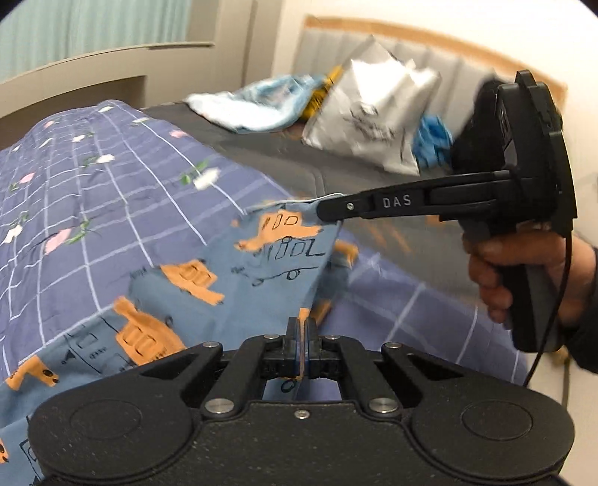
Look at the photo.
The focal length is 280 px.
Query: how far is the crumpled silver bag at (374,120) from the spot at pixel (323,43) in real life
Result: ~1033 mm
Query: how far is the spot at pixel (360,246) from the pants at (194,284) in real life
Result: ~194 mm
Query: how far is the spot at pixel (497,64) from the spot at pixel (385,159) in real life
Result: ~826 mm
Query: how far is the spot at pixel (359,383) from the spot at pixel (517,298) in real life
Result: ~137 mm
Query: depth of the pants at (194,284)
Result: ~228 mm
Query: the camera and the spot at pixel (385,159) more than 1000 mm apart?
Result: Nope
